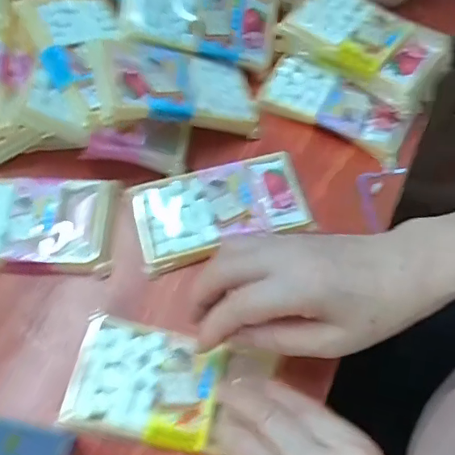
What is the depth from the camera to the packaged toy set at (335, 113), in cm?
42.7
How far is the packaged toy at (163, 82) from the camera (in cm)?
40.0
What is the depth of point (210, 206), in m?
0.377
